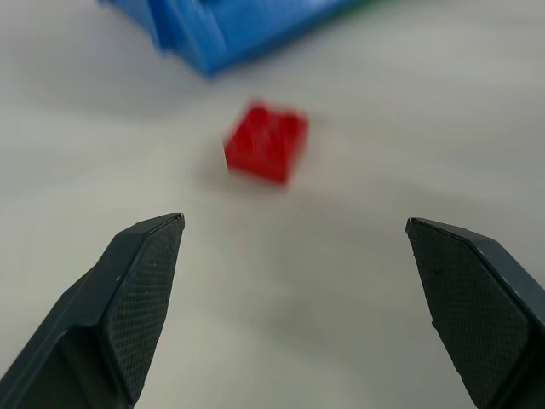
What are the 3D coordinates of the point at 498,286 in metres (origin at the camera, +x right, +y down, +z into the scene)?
(0.043, 0.015, 0.063)

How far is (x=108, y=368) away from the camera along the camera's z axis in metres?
0.060

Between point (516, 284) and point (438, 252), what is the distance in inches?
0.93

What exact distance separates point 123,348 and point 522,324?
72mm

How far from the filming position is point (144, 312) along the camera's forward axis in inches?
2.77

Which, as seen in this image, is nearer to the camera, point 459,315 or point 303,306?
point 459,315

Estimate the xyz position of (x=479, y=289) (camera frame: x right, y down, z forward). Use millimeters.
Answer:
(43, 17, 67)

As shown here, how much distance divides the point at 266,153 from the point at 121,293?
0.330ft

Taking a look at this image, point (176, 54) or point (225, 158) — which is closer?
point (225, 158)

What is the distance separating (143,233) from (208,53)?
125 millimetres

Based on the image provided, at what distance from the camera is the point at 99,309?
5.7cm

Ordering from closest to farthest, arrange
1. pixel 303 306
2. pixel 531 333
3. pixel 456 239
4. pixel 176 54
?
pixel 531 333, pixel 456 239, pixel 303 306, pixel 176 54

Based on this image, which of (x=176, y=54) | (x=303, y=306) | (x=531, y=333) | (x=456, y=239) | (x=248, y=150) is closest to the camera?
(x=531, y=333)

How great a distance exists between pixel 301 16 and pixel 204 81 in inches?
2.70

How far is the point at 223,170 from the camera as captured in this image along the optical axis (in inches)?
6.48

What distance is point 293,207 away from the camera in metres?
0.149

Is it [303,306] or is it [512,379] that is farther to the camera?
[303,306]

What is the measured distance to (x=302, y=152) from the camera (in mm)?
168

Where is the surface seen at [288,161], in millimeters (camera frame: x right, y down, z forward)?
(8, -20, 151)

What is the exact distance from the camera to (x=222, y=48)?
16.9 cm

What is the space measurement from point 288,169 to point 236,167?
25 millimetres

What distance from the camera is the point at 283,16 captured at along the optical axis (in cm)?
17.8

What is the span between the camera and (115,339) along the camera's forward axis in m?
0.059
